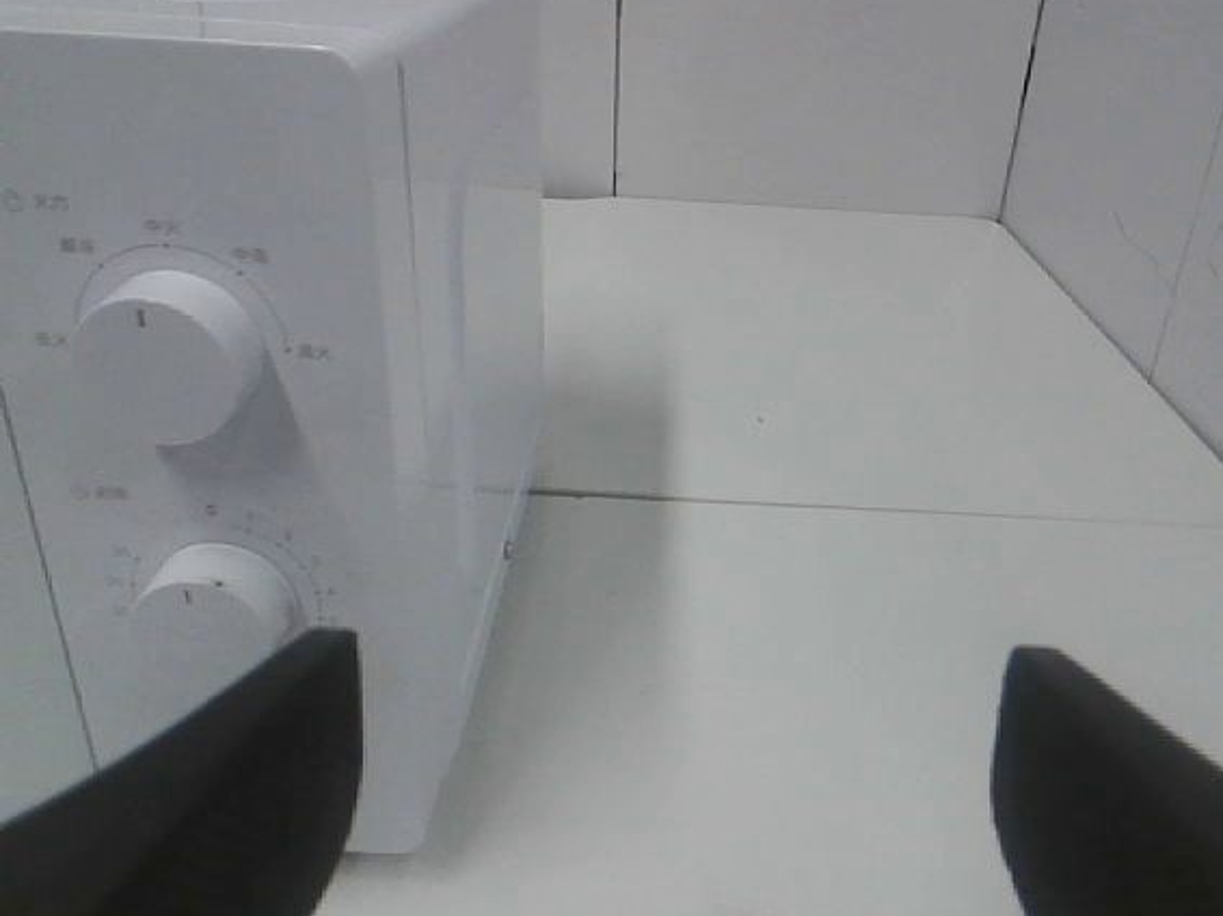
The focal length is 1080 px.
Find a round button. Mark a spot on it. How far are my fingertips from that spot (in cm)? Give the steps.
Where the fingertips would meet: at (694, 710), depth ≈ 12.0 cm
Round button: at (169, 353), depth ≈ 24.1 cm
Forward = object depth − fingertip depth = 24.1 − 12.0 = 12.1 cm
Right of the fingertips ≈ -11.6 cm
Down from the fingertips ≈ -4.8 cm
Straight-line distance = √(forward² + right² + down²) = √(12.1² + (-11.6)² + (-4.8)²) = 17.4 cm
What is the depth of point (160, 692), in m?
0.302
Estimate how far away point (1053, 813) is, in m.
0.107
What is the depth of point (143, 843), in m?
0.073
